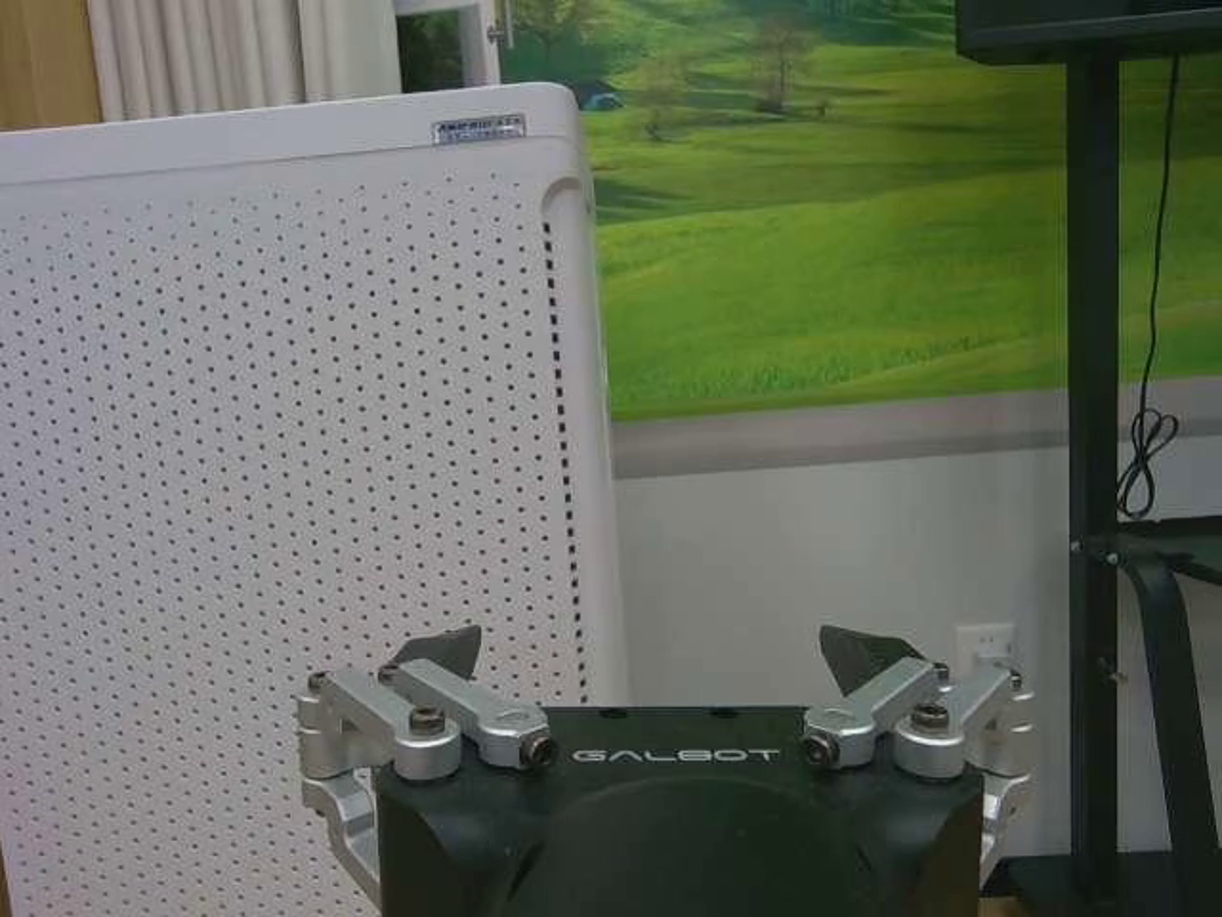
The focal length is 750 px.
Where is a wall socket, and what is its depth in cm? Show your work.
Position in the image: (982, 640)
Endpoints: (957, 651), (1015, 647)
Size in pixels = √((1015 - 957)² + (651 - 647)²) = 58 px
Actual size ≈ 8.2 cm
Depth = focal length × actual size / size in pixels = 750 × 8.2 / 58 = 106.0 cm
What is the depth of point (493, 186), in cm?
56.4
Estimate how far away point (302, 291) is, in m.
0.577
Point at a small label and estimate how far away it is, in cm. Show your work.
Position in the image: (499, 125)
Endpoints: (433, 133), (526, 124)
Size in pixels = √((526 - 433)² + (133 - 124)²) = 93 px
Actual size ≈ 7.0 cm
Depth = focal length × actual size / size in pixels = 750 × 7.0 / 93 = 56.5 cm
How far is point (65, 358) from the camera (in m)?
0.591
